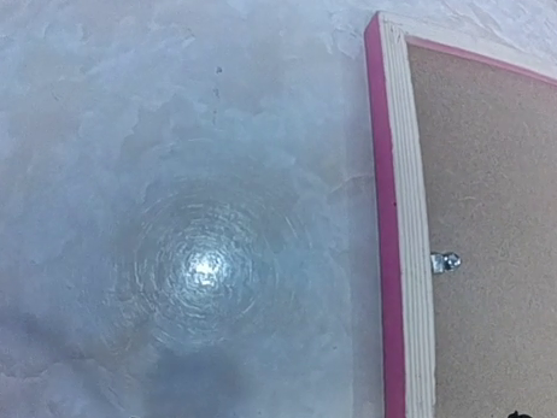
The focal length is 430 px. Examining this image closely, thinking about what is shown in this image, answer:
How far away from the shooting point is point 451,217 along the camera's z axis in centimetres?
19.1

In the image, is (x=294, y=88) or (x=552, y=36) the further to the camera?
(x=552, y=36)

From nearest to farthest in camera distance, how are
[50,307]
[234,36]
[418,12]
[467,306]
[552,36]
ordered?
1. [50,307]
2. [467,306]
3. [234,36]
4. [418,12]
5. [552,36]

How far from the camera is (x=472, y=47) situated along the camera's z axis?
0.720ft

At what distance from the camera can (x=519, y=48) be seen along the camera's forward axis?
243 mm

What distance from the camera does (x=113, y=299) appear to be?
156 millimetres

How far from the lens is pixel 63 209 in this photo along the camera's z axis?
0.163m

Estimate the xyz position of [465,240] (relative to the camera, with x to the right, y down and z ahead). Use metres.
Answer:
(0.089, 0.014, 0.189)

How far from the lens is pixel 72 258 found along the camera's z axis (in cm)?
15.8

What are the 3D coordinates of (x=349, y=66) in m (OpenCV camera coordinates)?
(0.035, -0.073, 0.208)

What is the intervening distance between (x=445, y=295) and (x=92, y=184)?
0.161 m

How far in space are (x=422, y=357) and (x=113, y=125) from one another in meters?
0.164

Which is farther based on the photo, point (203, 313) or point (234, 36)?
point (234, 36)

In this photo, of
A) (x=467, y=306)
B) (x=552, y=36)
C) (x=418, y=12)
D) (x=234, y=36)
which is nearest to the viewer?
(x=467, y=306)

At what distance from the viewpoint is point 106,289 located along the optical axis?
0.157 metres

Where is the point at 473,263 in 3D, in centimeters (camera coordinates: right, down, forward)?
(9.2, 2.5, 18.7)

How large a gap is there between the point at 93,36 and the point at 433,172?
0.181m

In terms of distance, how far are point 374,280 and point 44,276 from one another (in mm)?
138

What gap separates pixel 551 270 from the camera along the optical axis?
0.195 m

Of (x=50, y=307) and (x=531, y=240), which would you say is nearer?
(x=50, y=307)

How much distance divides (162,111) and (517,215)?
0.603 feet

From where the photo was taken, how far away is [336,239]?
18.0cm

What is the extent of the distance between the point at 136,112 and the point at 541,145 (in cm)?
22.1
